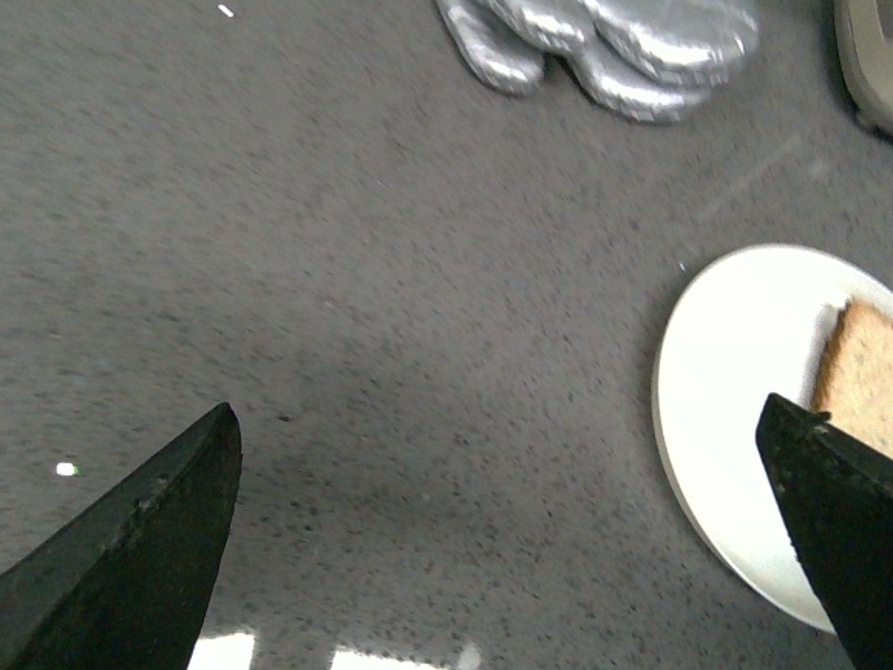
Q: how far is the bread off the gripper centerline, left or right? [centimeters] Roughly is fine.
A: right by 21
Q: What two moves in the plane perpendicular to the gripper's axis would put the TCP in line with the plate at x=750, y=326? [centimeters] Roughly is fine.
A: right by 16 and down by 10
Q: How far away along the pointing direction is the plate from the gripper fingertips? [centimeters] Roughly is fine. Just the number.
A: 20
